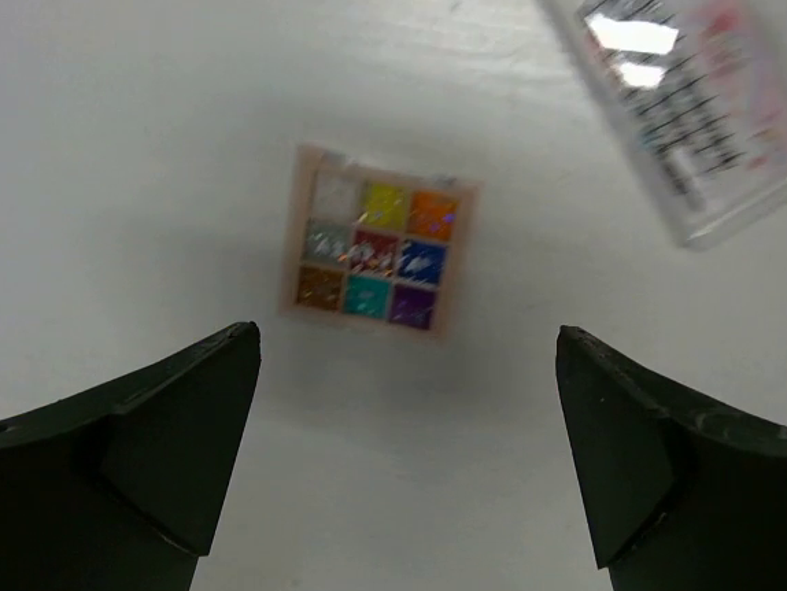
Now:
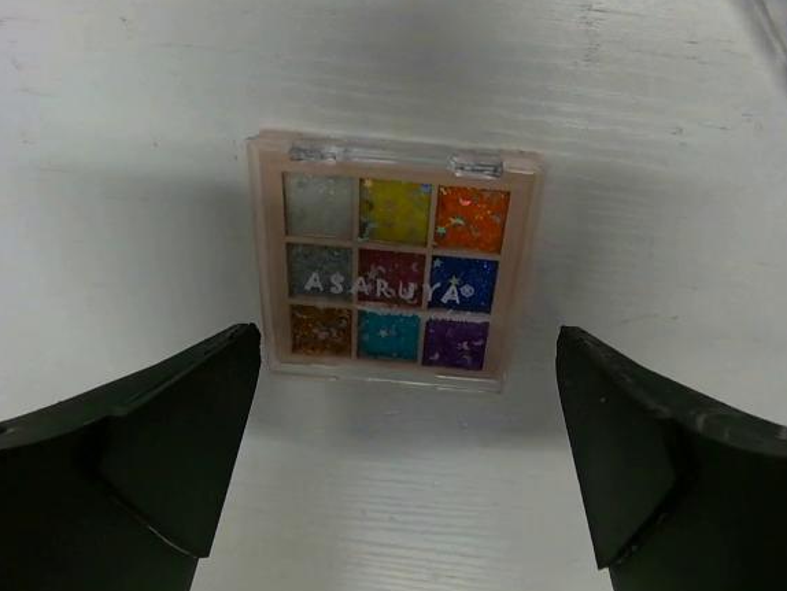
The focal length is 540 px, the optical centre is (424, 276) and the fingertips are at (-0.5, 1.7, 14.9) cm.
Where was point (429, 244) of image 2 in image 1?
[403, 230]
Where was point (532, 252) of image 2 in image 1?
[469, 244]
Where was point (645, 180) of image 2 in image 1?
[542, 202]
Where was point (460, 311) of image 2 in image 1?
[419, 282]
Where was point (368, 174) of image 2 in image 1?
[369, 178]
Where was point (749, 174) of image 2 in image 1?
[606, 207]
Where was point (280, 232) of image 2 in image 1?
[304, 212]
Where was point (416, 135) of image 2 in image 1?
[402, 157]
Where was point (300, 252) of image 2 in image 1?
[315, 228]
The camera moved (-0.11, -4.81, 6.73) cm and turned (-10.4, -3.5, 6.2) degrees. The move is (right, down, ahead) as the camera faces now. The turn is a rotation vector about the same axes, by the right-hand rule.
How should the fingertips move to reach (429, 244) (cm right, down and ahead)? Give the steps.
Same point in image 1: (403, 230)
Lens distortion: small
With the camera's turn undone = (403, 230) rotated by (10.4, 3.5, -6.2) degrees = (425, 130)
Disparity in y = 130 - 244 = -114 px
Pixels from centre = 130 - 276 = -146 px
Depth = (focal length × move down - pixels from centre × move ahead) / disparity = (540 × (-4.81) - (-146) × 6.73) / (-114) = (-2597.4 - (-982.58)) / (-114) = -1614.82 / (-114) = 14.2 cm
Right of the camera = (x - centre x) × depth / focal length = (429 - 424) × 14.2 / 540 = 0.1 cm
Down from the camera = (y - centre y) × depth / focal length = (244 - 276) × 14.2 / 540 = -0.8 cm
From the fingertips = (right, down, depth) - fingertips = (0.1, -0.8, 14.2) - (-0.5, 1.7, 14.9) = (0.6, -2.5, -0.7) cm
If I closed now, would that point be between the fingertips? no
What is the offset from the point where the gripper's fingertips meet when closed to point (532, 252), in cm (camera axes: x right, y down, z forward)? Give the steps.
Same point in image 1: (469, 244)
Lens distortion: small
With the camera's turn undone = (469, 244) rotated by (10.4, 3.5, -6.2) degrees = (495, 136)
Disparity in y = 136 - 252 = -116 px
Pixels from centre = 136 - 276 = -140 px
Depth = (focal length × move down - pixels from centre × move ahead) / disparity = (540 × (-4.81) - (-140) × 6.73) / (-116) = (-2597.4 - (-942.2)) / (-116) = -1655.2 / (-116) = 14.3 cm
Right of the camera = (x - centre x) × depth / focal length = (532 - 424) × 14.3 / 540 = 2.9 cm
Down from the camera = (y - centre y) × depth / focal length = (252 - 276) × 14.3 / 540 = -0.6 cm
From the fingertips = (right, down, depth) - fingertips = (2.9, -0.6, 14.3) - (-0.5, 1.7, 14.9) = (3.4, -2.3, -0.6) cm
If I closed now, would that point be between the fingertips? no
